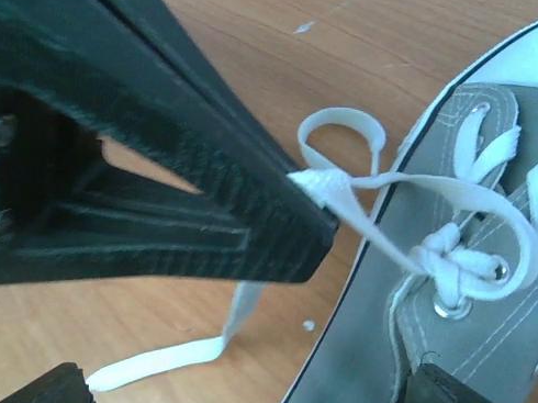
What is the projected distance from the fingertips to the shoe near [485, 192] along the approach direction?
Looks like 1.8 inches.
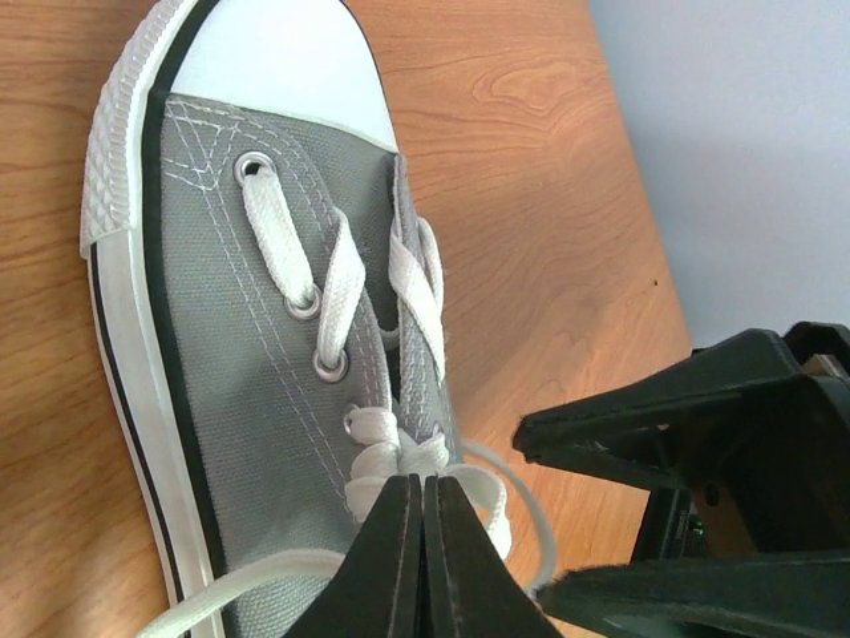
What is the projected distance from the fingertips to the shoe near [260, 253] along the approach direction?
Looks like 1.9 inches.
